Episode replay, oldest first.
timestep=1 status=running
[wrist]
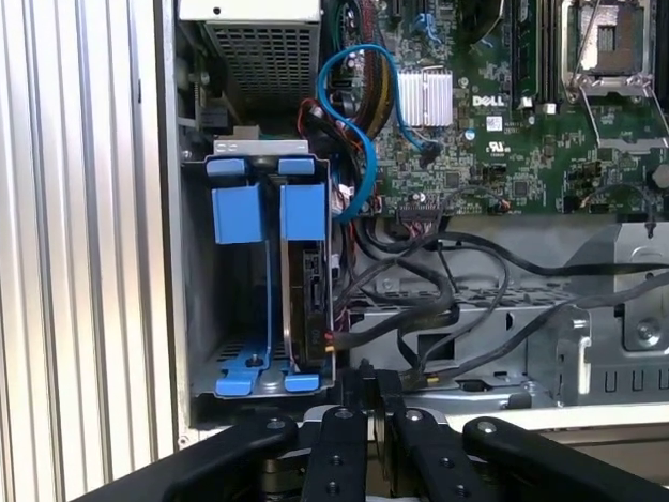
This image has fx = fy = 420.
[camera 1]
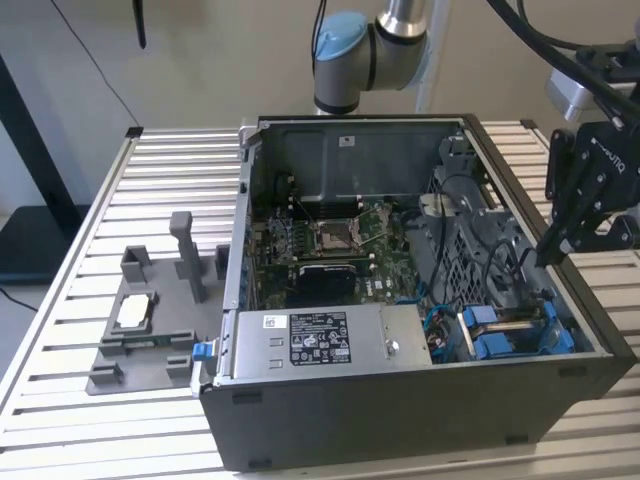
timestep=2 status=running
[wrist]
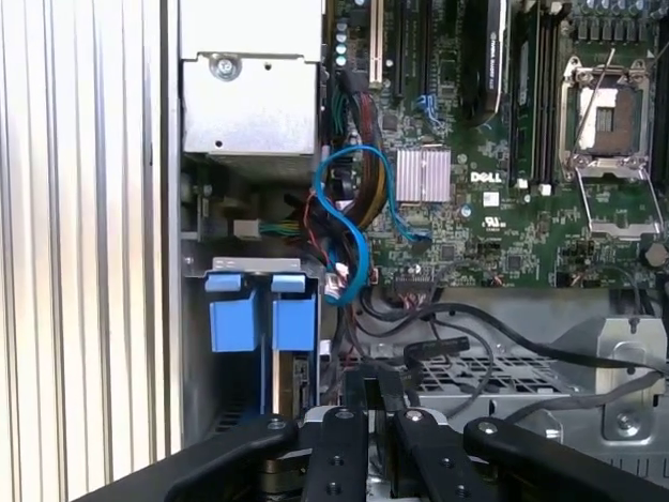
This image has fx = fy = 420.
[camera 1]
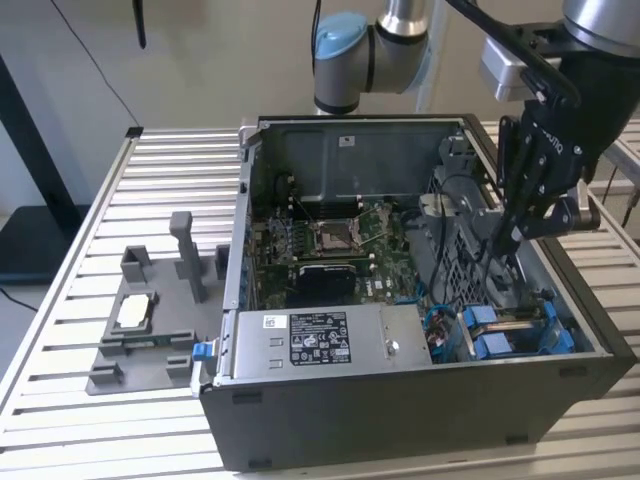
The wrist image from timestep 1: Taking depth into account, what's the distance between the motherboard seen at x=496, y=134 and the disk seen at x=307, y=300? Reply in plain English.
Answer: About 23.0 centimeters apart.
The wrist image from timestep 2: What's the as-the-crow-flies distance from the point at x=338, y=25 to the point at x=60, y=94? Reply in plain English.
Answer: About 24.1 centimeters, straight-line.
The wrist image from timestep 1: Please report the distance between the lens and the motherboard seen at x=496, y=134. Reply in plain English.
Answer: 34.3 centimeters.
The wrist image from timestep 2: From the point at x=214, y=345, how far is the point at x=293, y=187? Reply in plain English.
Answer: My estimate is 16.1 centimeters.
